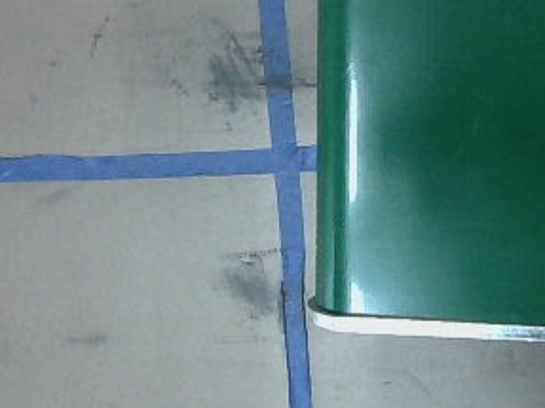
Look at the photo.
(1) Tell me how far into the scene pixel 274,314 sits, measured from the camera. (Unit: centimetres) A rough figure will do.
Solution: Approx. 37 centimetres.
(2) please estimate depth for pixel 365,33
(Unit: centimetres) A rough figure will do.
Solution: Approx. 27 centimetres.
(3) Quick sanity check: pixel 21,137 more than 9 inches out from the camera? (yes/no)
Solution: Yes.
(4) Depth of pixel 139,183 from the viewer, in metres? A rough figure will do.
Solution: Approx. 0.37 metres.
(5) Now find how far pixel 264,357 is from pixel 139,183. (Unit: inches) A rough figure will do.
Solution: Approx. 4 inches.
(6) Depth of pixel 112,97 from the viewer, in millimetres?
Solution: Approx. 366 millimetres.
